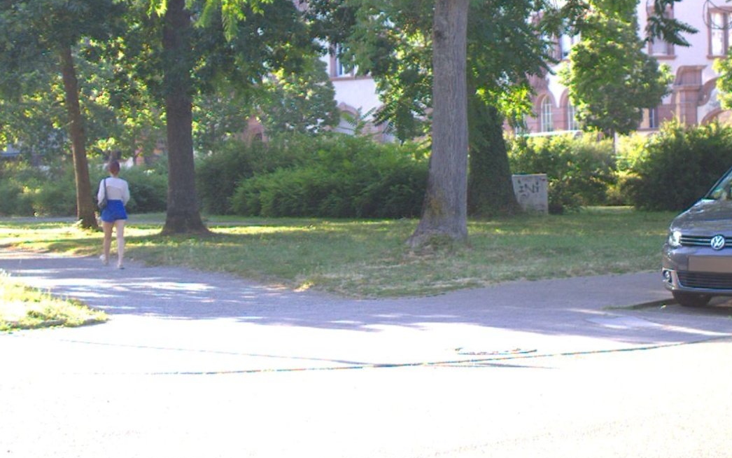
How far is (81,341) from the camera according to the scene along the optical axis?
73.2 feet

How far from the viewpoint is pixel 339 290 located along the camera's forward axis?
2711 cm

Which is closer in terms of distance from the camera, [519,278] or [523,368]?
[523,368]

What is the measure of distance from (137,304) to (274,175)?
126 feet

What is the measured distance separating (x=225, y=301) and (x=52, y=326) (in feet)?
9.36

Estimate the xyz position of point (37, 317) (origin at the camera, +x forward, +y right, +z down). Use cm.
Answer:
(2430, -334, 90)

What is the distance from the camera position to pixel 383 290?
2613 centimetres

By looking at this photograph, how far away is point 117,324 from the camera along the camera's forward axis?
2402 cm

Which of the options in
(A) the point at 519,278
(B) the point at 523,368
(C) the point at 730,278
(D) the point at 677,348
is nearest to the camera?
(B) the point at 523,368

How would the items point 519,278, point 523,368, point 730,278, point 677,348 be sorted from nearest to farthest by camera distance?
point 523,368
point 677,348
point 730,278
point 519,278

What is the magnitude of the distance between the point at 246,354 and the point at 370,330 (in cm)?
179

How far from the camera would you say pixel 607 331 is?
69.8ft

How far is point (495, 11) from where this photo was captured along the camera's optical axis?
1441 inches

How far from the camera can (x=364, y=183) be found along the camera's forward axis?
5917cm

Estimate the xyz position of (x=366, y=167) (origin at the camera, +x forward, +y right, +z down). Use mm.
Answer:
(59528, 11, -1504)

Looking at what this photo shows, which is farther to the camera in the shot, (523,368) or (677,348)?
(677,348)

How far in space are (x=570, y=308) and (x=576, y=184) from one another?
33672mm

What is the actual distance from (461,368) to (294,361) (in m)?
1.87

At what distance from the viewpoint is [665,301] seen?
77.7 ft

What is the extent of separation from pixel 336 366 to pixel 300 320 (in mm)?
4255

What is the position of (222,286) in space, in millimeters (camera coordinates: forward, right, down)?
(28966, -1727, 690)

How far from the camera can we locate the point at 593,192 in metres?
56.5

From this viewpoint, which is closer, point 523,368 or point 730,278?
point 523,368
